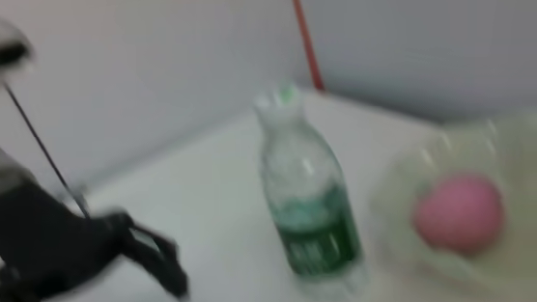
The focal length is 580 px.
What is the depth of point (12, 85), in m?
0.730
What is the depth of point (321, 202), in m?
0.410
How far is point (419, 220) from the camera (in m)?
0.455
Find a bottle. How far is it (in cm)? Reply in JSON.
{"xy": [303, 185], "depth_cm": 40.5}
